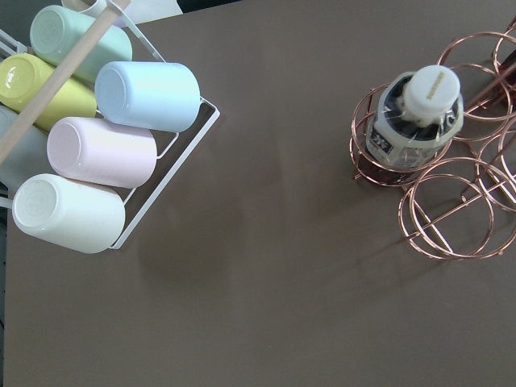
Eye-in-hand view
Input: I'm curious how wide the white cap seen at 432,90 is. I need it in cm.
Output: 3.0
